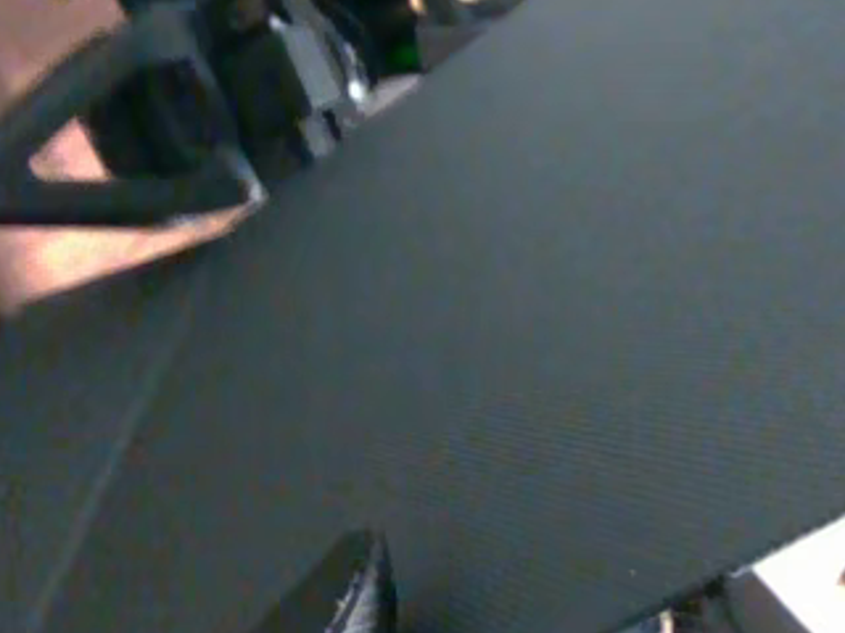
Tell me the horizontal and vertical moves to align the end effector with the lid at [748, 275]. Don't use digits.
three centimetres right, then three centimetres up
Estimate how far from the lens the lid at [748, 275] is. Don't use digits.
eleven centimetres
